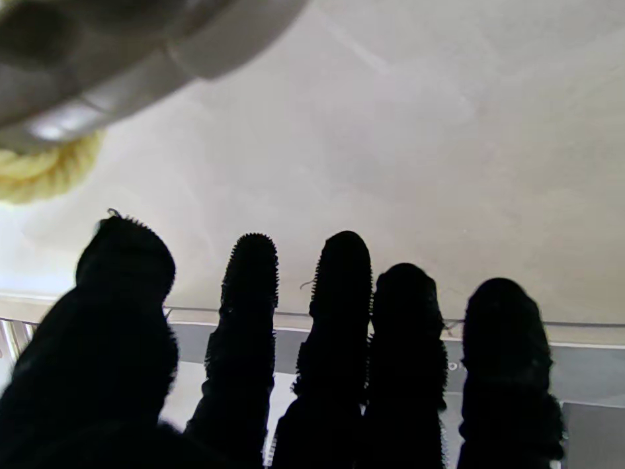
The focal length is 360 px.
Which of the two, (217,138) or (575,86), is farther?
(217,138)

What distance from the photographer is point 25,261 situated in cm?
42.8

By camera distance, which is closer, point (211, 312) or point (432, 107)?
point (432, 107)

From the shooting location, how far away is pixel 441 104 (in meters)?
0.222

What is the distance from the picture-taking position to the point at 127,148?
327 mm

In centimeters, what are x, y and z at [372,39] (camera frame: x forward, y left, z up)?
(22.9, -3.7, 12.0)

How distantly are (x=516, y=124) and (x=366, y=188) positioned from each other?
96 mm

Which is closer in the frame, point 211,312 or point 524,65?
point 524,65

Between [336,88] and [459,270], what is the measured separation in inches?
5.71

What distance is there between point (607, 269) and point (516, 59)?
13.2 centimetres

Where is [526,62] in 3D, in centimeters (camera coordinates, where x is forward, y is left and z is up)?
(20.1, -11.8, 9.5)

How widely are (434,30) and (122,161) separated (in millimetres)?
276

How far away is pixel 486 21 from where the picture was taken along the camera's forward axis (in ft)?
0.669

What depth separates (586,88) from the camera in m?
0.193

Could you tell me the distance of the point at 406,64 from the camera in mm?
224

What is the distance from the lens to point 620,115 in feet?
0.622

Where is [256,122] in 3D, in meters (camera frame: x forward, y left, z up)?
(0.270, 0.041, 0.081)

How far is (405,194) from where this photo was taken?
9.42 inches

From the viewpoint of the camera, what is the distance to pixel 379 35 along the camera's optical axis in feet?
0.742

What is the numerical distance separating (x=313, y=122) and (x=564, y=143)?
152 millimetres

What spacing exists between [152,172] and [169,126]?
0.048 meters
